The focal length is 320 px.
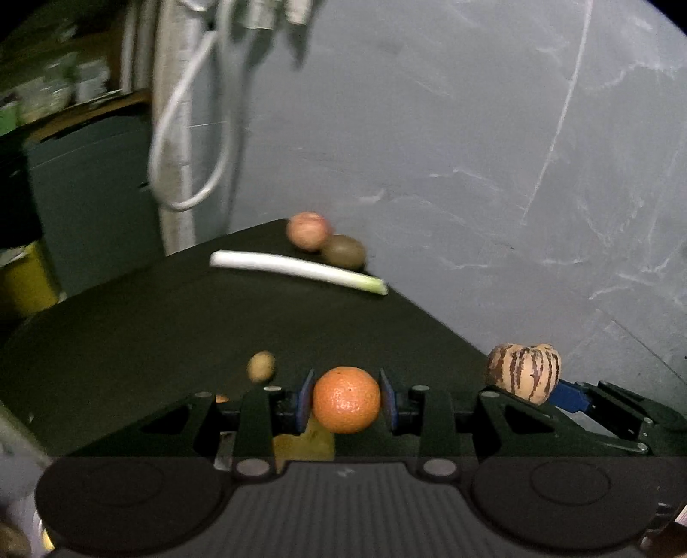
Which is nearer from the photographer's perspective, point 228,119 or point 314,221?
point 314,221

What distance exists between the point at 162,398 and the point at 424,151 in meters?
0.403

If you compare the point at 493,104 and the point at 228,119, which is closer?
the point at 493,104

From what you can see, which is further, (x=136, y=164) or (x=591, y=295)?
(x=136, y=164)

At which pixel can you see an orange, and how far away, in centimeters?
(346,399), 13.2 centimeters

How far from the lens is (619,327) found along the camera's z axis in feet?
0.866

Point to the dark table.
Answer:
(150,335)

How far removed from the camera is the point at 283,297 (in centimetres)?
41.1

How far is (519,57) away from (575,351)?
341 millimetres

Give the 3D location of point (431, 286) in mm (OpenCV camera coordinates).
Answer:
(111, -13, 429)

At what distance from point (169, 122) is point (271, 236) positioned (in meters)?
0.274

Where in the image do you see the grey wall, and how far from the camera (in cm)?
[472, 150], 31.6 cm

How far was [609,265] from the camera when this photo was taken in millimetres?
255

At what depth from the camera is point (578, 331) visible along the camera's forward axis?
0.304 m

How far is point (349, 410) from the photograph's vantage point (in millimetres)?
130

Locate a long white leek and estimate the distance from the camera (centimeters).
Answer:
(296, 266), 43.2 centimeters

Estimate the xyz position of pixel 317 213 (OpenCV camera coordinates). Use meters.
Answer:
(-0.055, -0.138, 0.522)

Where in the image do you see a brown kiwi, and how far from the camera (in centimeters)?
(344, 251), 45.1 centimeters

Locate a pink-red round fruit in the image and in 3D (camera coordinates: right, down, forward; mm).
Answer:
[308,229], at (-63, -100, 471)

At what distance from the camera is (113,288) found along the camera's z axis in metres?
0.352

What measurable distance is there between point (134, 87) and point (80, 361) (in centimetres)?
162.7

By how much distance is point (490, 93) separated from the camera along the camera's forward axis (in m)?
0.270

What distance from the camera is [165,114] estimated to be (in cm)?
39.8
